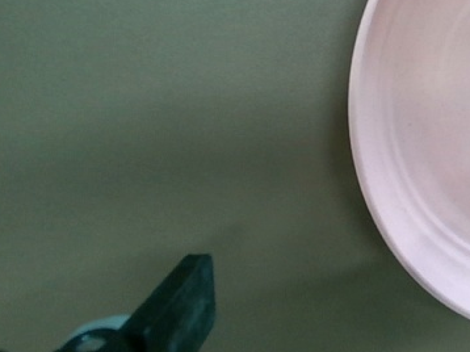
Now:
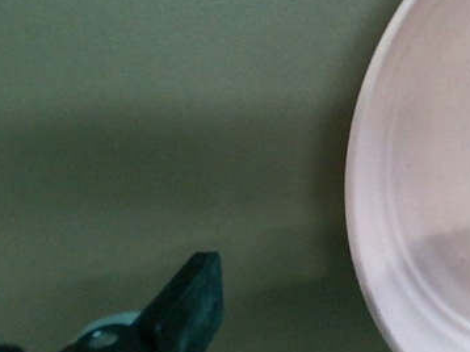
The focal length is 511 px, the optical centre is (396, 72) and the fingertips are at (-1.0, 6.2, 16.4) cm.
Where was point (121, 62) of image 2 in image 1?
[149, 73]
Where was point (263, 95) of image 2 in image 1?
[273, 82]
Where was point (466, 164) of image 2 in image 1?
[462, 116]
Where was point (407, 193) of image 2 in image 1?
[412, 148]
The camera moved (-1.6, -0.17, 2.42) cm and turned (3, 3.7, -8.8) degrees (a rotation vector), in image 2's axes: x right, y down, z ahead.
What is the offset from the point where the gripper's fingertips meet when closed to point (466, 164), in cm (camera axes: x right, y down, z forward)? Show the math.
In image 1: (462, 116)
Lens distortion: small
With the camera's turn undone = (462, 116) rotated by (-3, -3.7, 8.8) degrees = (420, 150)
Shift in x = 420 − 466 = -46 px
Pixels from centre = 420 − 396 = 24 px
Depth = (focal length × move right − pixels from centre × move ahead) / shift = (511 × (-1.6) − 24 × 2.42) / (-46) = (-817.6 − 58.08) / (-46) = -875.68 / (-46) = 19.0 cm
Right of the camera = (x − centre x) × depth / focal length = (466 − 396) × 19.0 / 511 = 2.6 cm
Down from the camera = (y − centre y) × depth / focal length = (164 − 72) × 19.0 / 511 = 3.4 cm
Offset = (right, down, depth) − fingertips = (2.6, 3.4, 19.0) − (-1.0, 6.2, 16.4) = (3.6, -2.8, 2.6) cm
Between the fingers? no
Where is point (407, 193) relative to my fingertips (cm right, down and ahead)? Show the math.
In image 1: (412, 148)
Lens distortion: small
With the camera's turn undone = (412, 148) rotated by (-3, -3.7, 8.8) degrees = (365, 175)
Shift in x = 365 − 407 = -42 px
Pixels from centre = 365 − 396 = -31 px
Depth = (focal length × move right − pixels from centre × move ahead) / shift = (511 × (-1.6) − (-31) × 2.42) / (-42) = (-817.6 − (-75.02)) / (-42) = -742.58 / (-42) = 17.7 cm
Right of the camera = (x − centre x) × depth / focal length = (407 − 396) × 17.7 / 511 = 0.4 cm
Down from the camera = (y − centre y) × depth / focal length = (193 − 72) × 17.7 / 511 = 4.2 cm
Offset = (right, down, depth) − fingertips = (0.4, 4.2, 17.7) − (-1.0, 6.2, 16.4) = (1.4, -2.0, 1.3) cm
Between the fingers? no
